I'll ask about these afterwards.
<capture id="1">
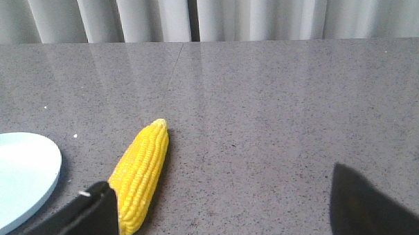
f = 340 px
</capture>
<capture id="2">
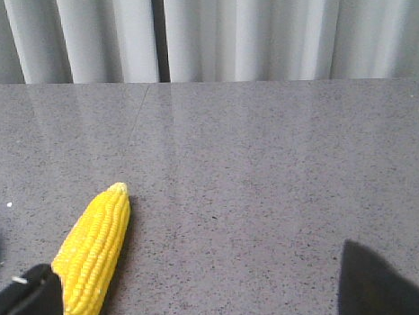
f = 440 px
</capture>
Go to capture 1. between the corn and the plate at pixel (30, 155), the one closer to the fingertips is the corn.
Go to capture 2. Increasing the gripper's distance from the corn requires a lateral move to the right.
